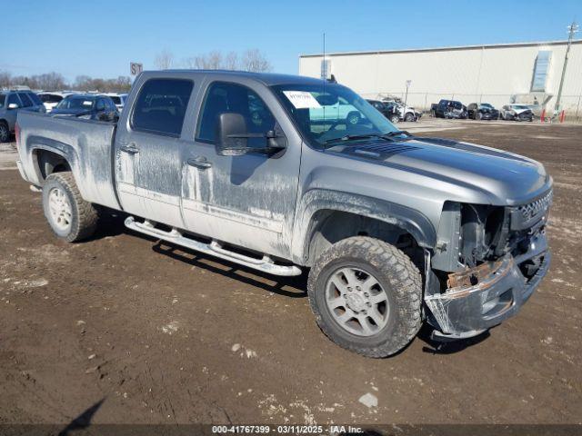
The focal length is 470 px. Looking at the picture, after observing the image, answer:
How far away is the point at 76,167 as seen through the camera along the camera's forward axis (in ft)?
16.8

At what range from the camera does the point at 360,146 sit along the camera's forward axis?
3619 millimetres

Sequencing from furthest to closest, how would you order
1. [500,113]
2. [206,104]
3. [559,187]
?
1. [500,113]
2. [559,187]
3. [206,104]

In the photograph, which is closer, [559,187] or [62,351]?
[62,351]

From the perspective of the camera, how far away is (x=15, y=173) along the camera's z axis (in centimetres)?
1045

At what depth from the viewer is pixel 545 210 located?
346 centimetres

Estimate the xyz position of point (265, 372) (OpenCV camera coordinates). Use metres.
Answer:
(-0.17, 1.05, 3.20)

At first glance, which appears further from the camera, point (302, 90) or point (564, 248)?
point (564, 248)

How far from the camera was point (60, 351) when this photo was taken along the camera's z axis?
3.39 m

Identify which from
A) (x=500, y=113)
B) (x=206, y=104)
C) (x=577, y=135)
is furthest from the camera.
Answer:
(x=500, y=113)

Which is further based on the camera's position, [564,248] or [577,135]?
[577,135]

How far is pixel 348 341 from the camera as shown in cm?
343

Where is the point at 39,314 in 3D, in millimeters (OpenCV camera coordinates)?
(-2081, 802, 3920)

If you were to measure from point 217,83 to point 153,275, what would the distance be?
2.02m

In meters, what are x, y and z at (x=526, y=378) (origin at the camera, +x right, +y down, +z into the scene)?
(1.60, 1.09, 3.22)

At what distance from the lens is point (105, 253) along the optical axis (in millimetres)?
5340

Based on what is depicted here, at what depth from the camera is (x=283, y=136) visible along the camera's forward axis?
3600mm

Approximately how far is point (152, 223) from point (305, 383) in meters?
2.62

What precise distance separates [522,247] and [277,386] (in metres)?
2.05

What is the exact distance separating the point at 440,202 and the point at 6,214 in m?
6.49

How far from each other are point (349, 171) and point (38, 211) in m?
5.72

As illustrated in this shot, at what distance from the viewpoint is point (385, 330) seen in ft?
10.7

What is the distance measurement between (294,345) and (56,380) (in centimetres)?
162
